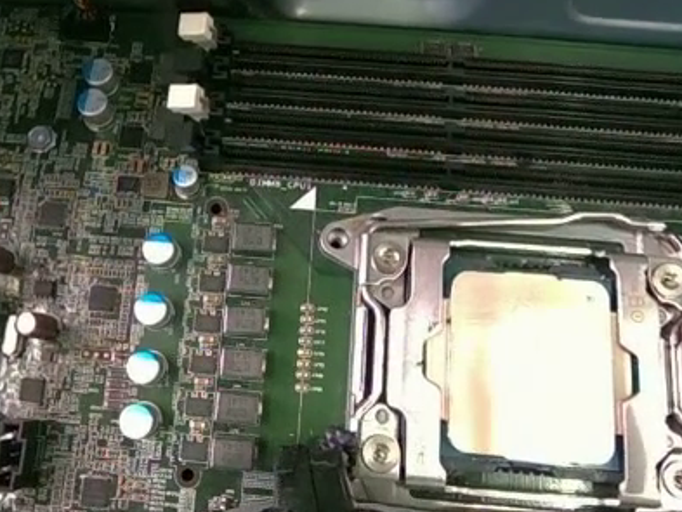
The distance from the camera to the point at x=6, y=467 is 6 inches.
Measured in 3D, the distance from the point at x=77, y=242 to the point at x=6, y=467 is 2 inches.
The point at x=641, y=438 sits 7 inches from the camera.
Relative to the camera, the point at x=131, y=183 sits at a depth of 7 inches.
